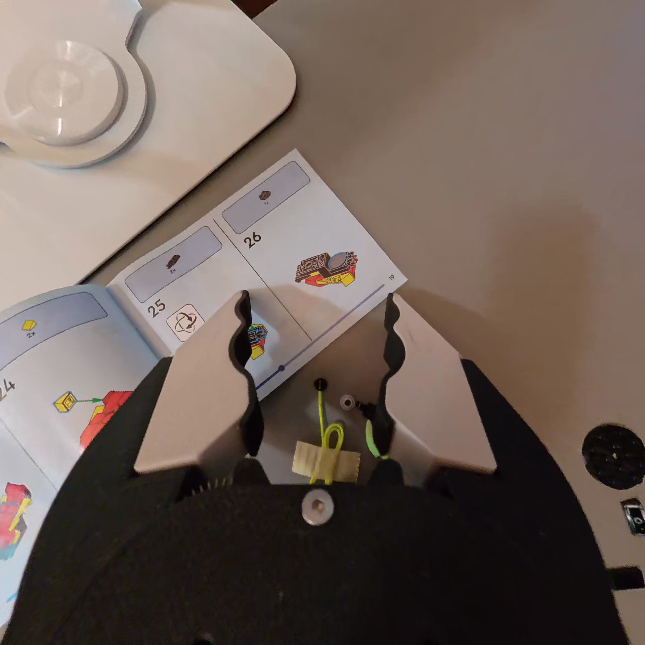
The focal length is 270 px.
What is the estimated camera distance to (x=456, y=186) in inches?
6.39

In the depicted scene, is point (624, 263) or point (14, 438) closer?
point (14, 438)

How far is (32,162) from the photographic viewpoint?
153 millimetres

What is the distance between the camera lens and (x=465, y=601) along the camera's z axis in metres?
0.040

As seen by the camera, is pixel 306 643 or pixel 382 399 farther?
pixel 382 399

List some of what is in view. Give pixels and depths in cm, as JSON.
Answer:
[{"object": "black round plate", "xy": [612, 457], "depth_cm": 14.3}, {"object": "open instruction booklet", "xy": [314, 244], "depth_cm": 15.6}, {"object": "round disc", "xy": [64, 91], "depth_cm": 14.9}, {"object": "cream card", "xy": [326, 457], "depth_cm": 13.9}]

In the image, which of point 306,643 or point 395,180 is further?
point 395,180

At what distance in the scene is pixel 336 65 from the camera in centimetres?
16.9

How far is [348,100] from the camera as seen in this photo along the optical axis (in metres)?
0.167

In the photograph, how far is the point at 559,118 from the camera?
16.9cm

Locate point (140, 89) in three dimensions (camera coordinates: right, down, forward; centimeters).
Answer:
(-10.4, -13.3, 15.4)

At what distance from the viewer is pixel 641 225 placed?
0.162m

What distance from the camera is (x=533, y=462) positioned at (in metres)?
0.062

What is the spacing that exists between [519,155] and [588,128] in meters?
0.049

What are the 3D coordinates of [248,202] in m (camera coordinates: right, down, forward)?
(-0.043, -0.070, 0.157)

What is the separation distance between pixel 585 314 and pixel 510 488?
15.3cm

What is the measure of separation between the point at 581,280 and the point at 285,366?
0.177 metres

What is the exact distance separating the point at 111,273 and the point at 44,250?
36 mm
